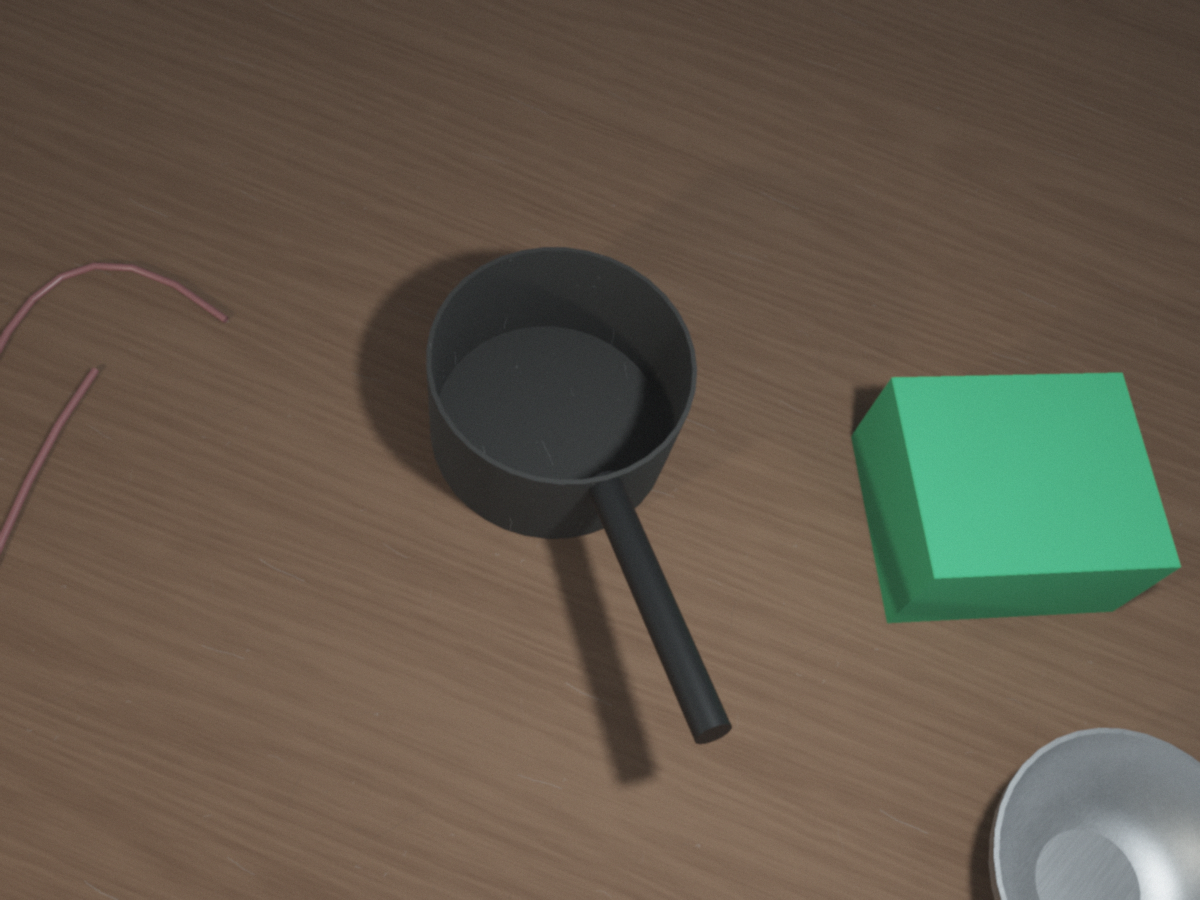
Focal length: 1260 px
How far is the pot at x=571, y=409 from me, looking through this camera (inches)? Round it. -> 34
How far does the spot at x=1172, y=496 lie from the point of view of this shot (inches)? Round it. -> 36
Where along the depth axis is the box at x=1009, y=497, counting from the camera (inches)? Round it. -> 31
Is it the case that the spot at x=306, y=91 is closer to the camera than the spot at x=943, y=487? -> no
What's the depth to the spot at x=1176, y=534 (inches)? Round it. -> 35
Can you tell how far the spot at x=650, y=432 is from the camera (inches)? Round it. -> 34
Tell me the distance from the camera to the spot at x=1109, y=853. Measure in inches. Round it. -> 31
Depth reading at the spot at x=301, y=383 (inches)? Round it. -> 34
